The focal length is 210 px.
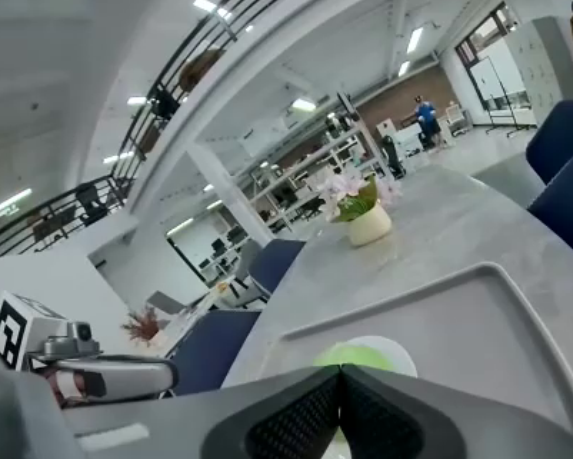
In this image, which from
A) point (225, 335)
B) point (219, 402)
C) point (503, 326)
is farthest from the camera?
point (225, 335)

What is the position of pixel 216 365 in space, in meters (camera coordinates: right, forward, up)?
(-0.210, 0.536, -0.361)

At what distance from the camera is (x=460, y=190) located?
1.518ft

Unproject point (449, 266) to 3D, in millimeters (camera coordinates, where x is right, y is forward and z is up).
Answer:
(260, 281, -55)

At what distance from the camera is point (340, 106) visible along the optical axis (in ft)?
8.702

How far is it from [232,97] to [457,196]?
320.2 centimetres

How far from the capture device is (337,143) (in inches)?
103.51

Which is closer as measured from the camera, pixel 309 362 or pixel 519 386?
pixel 519 386

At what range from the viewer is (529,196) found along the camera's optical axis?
1300mm

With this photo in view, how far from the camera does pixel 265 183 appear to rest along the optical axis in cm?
372.0

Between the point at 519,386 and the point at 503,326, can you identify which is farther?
the point at 503,326

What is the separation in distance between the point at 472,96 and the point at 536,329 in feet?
22.282

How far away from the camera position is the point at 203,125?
3201 mm

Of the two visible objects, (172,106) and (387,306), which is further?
(172,106)

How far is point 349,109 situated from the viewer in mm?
2331

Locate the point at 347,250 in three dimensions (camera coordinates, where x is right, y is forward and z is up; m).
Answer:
(0.176, 0.607, -0.060)

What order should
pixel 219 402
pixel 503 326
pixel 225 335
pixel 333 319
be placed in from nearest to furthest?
1. pixel 219 402
2. pixel 503 326
3. pixel 333 319
4. pixel 225 335

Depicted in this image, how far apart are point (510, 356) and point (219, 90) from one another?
3.631 metres

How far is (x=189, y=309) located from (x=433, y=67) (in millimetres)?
7116

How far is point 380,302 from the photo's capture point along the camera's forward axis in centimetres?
29.2

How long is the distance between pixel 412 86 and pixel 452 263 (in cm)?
664.1

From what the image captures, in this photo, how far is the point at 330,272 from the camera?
1.849 ft

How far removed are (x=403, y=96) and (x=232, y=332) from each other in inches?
262.47
